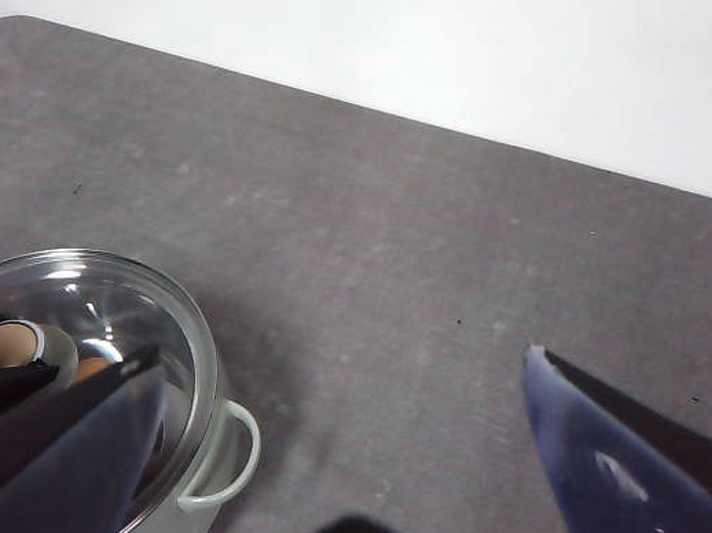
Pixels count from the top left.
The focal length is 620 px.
Input: I need to know which of the surface at x=393, y=526 and the surface at x=506, y=46 is farther from the camera. Reply in plain English.
Output: That would be the surface at x=506, y=46.
Input: Please tell me the depth of the surface at x=28, y=35 as seen from the camera. Reply in plain English.
Output: Around 0.899 metres.
Input: Could you estimate how far the surface at x=448, y=416 is from the camera? Reply in plain English.
Output: I'd say 0.564 metres.
Input: From the camera, how far is the surface at x=162, y=247? Reply in plain English.
Output: The surface at x=162, y=247 sits about 0.667 metres away.
Input: How far are the surface at x=448, y=416 and the surface at x=28, y=35 from each other? Reply in plain English.
Output: roughly 0.814 metres
Input: How far away from the viewer does the surface at x=231, y=423 sit? Reply in plain English.
Output: It's about 0.436 metres away.
Input: From where this photo was taken, how far away is the surface at x=643, y=415? Reply in plain English.
Output: The depth is 0.099 metres.
Input: Give me the direct distance from the surface at x=231, y=423 to the surface at x=393, y=526. Reply in plain English.
Output: 0.167 metres
